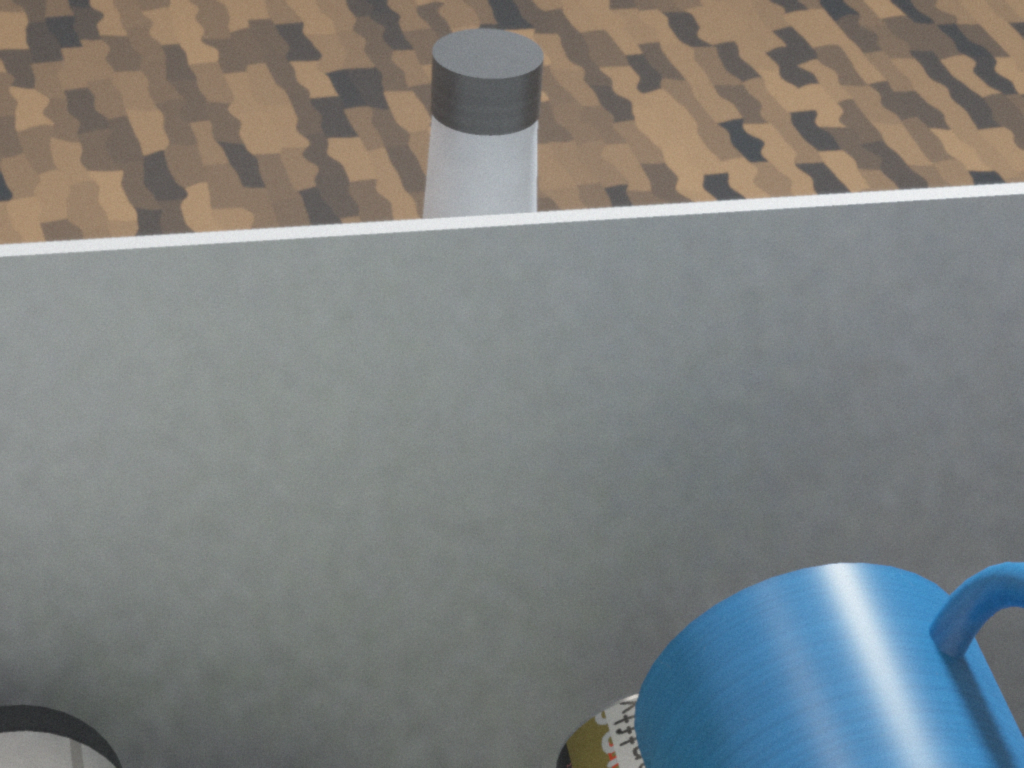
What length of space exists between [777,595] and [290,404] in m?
0.140

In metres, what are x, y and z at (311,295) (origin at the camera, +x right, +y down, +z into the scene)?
(-0.049, -0.022, 0.615)

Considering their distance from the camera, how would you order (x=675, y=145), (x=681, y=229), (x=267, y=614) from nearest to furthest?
(x=681, y=229)
(x=267, y=614)
(x=675, y=145)

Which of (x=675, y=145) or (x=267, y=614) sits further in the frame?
(x=675, y=145)

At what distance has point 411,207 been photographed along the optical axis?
228.0cm

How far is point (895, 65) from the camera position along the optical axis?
2.574m

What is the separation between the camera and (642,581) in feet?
2.262

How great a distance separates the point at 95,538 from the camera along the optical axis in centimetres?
64.3

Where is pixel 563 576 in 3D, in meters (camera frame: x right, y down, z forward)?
(0.014, 0.053, 0.682)

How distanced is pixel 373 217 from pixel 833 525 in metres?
1.595

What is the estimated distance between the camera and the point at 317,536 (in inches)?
25.88

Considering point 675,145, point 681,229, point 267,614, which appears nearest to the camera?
point 681,229

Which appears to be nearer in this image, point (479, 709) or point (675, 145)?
point (479, 709)

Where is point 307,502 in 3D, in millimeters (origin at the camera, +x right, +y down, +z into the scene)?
(-53, 31, 650)

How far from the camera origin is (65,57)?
98.16 inches

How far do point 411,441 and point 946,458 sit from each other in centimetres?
15.2

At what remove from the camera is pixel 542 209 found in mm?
2289

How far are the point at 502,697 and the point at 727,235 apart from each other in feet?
0.512

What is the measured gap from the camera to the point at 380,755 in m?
0.706

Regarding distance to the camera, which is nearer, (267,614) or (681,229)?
(681,229)

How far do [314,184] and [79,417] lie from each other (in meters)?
1.697

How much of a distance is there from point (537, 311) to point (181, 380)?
9.1cm

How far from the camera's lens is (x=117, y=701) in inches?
26.56
